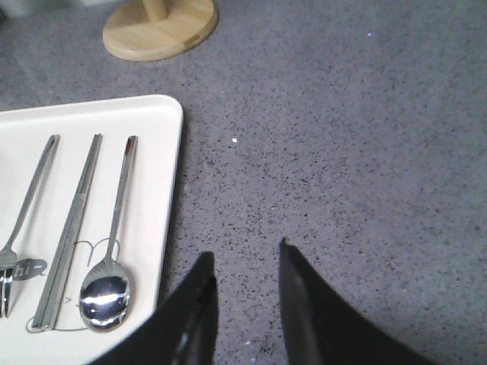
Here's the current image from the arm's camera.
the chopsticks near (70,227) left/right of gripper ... Left
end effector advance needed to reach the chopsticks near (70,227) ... 7 in
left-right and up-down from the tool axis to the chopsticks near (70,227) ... Left by 6 in / down by 3 in
